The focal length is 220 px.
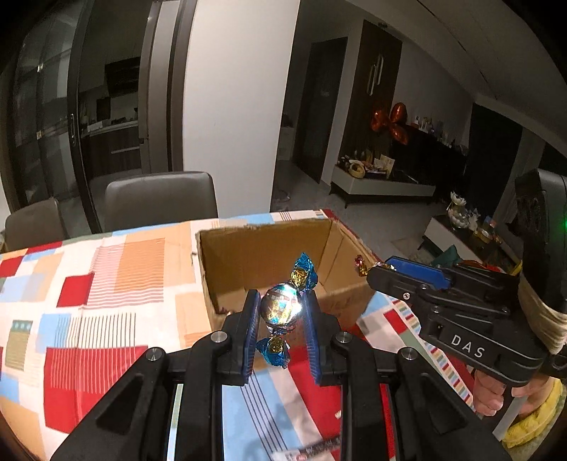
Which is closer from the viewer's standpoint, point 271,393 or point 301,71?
point 271,393

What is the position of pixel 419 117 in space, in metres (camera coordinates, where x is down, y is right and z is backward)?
(-1.794, 2.010, -2.308)

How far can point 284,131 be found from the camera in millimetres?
3142

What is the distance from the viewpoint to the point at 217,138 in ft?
3.694

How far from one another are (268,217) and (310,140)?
2.736 m

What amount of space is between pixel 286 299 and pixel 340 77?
9.345 feet

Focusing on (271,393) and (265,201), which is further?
(265,201)

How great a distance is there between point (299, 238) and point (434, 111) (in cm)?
369.3

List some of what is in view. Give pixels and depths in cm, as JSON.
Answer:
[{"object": "table", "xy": [106, 283], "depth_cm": 35.2}, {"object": "blue-wrapped candy", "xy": [282, 309], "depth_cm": 11.2}]

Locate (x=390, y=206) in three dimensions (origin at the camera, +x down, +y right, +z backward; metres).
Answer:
(-0.467, 1.486, -2.669)

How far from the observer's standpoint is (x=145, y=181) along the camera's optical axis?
54.5cm

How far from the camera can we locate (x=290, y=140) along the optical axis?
10.737ft

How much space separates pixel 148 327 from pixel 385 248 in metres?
1.969

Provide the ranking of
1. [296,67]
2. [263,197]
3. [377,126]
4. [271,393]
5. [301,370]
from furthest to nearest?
[296,67] > [377,126] > [263,197] > [301,370] > [271,393]

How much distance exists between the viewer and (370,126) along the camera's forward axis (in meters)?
2.184

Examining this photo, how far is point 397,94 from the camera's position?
2028 mm

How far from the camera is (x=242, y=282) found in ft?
1.258

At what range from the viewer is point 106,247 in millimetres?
432
